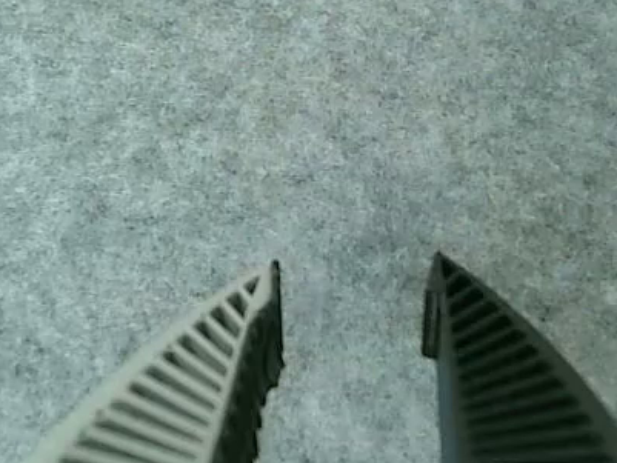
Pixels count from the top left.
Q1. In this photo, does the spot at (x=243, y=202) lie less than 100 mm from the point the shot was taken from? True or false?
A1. False.

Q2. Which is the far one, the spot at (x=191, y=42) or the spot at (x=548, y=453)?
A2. The spot at (x=191, y=42).

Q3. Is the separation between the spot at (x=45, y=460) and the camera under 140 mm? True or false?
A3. True.

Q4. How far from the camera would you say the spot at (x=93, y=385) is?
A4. Approx. 182 mm.

